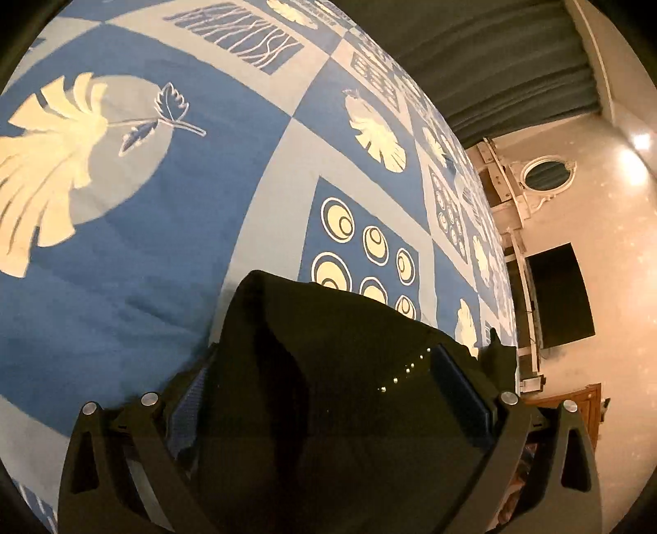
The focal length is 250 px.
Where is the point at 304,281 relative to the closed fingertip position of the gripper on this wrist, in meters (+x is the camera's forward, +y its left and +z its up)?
(0.015, 0.014, 0.031)

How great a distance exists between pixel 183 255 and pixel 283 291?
0.052 meters

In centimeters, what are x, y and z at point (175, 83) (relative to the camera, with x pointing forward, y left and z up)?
(10.7, 10.3, 12.7)

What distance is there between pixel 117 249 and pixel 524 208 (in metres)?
2.869

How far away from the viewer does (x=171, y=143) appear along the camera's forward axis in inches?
4.06

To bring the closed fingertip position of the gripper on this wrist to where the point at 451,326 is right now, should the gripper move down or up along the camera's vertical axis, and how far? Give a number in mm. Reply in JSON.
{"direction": "down", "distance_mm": 31}

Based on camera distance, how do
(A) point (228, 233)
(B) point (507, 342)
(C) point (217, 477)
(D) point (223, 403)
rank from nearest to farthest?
(C) point (217, 477) < (D) point (223, 403) < (A) point (228, 233) < (B) point (507, 342)

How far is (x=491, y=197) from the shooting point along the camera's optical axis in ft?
6.689

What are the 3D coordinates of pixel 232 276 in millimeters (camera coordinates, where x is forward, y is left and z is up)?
(115, 47, -1)

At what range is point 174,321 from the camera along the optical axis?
0.090 m

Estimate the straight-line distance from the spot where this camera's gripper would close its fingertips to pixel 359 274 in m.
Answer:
0.066

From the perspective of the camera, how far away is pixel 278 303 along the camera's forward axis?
121 mm

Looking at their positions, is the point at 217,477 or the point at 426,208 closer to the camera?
the point at 217,477

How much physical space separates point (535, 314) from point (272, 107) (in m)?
2.190

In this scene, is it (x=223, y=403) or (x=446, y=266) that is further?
(x=446, y=266)

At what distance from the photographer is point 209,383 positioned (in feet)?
0.284

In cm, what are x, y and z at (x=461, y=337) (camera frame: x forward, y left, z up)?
(30.7, -18.4, -8.7)

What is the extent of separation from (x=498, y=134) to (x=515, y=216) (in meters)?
1.221

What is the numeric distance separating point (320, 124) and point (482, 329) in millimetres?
437

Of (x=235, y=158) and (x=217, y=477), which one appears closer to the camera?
(x=217, y=477)

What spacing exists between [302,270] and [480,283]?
19.02 inches

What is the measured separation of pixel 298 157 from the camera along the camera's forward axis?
17.1 cm

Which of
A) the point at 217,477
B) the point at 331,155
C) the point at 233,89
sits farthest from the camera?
the point at 331,155

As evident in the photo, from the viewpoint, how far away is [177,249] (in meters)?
0.098

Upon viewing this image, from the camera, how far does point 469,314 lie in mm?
362

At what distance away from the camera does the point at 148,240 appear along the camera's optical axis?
3.51 inches

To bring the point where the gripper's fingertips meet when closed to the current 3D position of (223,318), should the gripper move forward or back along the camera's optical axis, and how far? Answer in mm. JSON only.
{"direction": "back", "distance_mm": 23}
